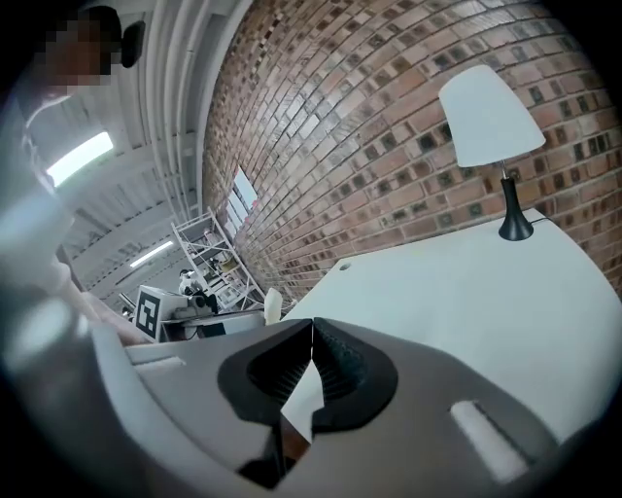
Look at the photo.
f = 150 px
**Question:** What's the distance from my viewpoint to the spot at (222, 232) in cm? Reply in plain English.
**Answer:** From where the picture was taken, the spot at (222, 232) is about 200 cm away.

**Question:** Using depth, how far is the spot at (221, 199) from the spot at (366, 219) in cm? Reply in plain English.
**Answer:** The actual distance between the spot at (221, 199) and the spot at (366, 219) is close to 169 cm.

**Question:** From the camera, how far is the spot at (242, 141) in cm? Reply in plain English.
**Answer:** The z-distance from the camera to the spot at (242, 141) is 81 cm.

